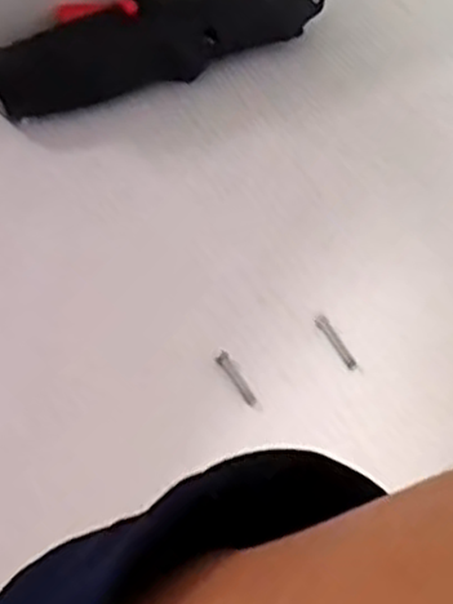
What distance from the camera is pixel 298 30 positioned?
0.490 meters

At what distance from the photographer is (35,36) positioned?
459 mm

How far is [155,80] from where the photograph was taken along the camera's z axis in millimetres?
473

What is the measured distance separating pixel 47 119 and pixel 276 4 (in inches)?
5.66

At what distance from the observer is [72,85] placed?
1.518ft

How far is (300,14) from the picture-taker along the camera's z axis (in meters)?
0.487

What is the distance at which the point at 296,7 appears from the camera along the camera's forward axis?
0.485 m

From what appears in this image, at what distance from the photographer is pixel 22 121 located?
0.462 meters

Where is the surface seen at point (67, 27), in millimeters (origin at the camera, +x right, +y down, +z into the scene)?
(-83, -145, 460)

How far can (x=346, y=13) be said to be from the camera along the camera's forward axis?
19.72 inches

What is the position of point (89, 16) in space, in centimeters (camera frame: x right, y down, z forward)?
(-7.2, -15.3, 46.3)

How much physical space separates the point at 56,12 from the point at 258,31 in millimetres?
110

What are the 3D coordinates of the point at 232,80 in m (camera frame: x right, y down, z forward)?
(0.005, -0.125, 0.480)

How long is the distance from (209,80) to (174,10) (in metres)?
0.041

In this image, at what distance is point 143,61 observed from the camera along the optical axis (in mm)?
466
